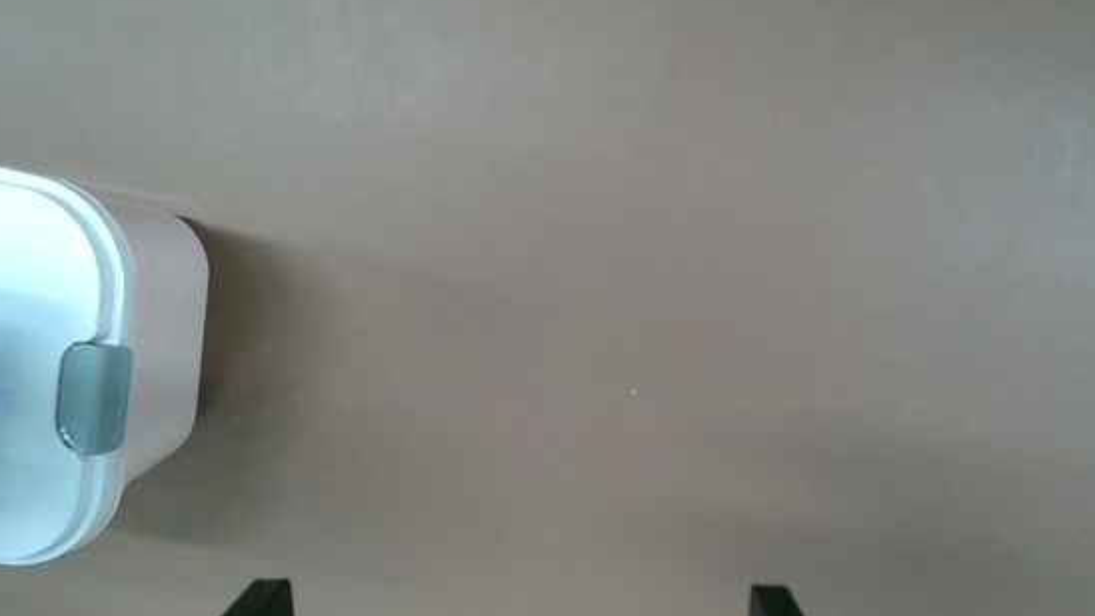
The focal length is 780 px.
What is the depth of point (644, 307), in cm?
57.2
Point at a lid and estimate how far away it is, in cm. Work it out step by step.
Location: (36, 279)
Edge pixels: (34, 177), (34, 561)
Size in the image = 561 - 177 = 384 px
Real size: about 23.5 cm
Distance = focal length * real size / size in the image = 780 * 23.5 / 384 = 47.7 cm
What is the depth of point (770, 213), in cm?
55.6
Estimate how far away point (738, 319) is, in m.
0.57
